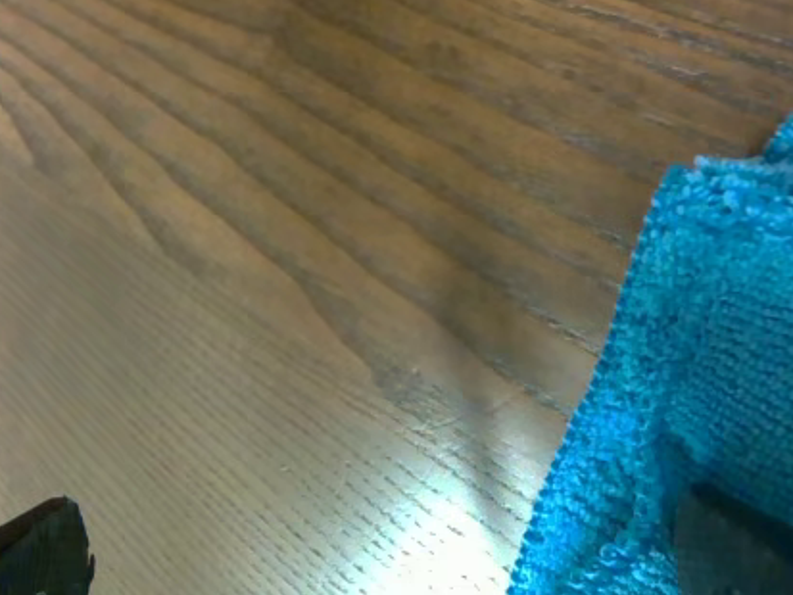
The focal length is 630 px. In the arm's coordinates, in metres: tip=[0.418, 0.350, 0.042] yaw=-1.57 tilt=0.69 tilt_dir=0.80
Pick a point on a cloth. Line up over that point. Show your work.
Cloth: at (786, 388)
Where the gripper would land: (479, 477)
Offset right in the image ≈ 0.056 m
Offset up in the image ≈ 0.024 m
Image right, in the arm's axes = (cos(yaw), sin(yaw)) = (cos(-1.57), sin(-1.57)) = (0.001, -1.000)
Image up, in the arm's axes = (-sin(yaw), cos(yaw)) = (1.000, 0.001)
Move = offset right * image right + offset up * image up = 0.056 * (0.001, -1.000) + 0.024 * (1.000, 0.001) = (0.024, -0.056) m
Goal = tip + move = (0.418, 0.350) + (0.024, -0.056) = (0.442, 0.294) m
Distance to move = sqrt(0.024^2 + (-0.056)^2) = 0.061 m
Already lined up (within 0.02 m)? 0.061 >= 0.02, so no
